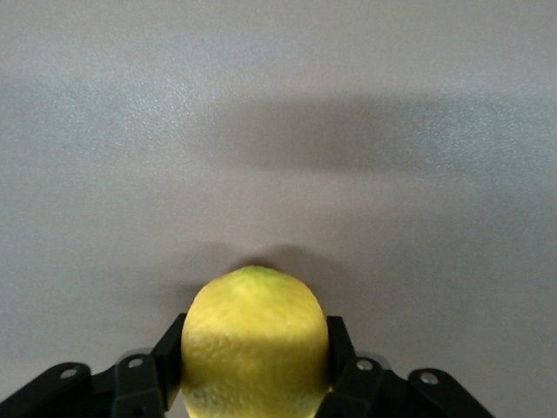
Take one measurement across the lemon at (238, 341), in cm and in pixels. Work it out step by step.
Actual size ≈ 5.6 cm
Opposite edges: (182, 341), (327, 341)
Apparent size = 327 − 182 = 145 px
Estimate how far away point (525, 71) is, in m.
0.143
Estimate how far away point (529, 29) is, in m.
0.139
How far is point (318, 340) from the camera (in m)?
0.128
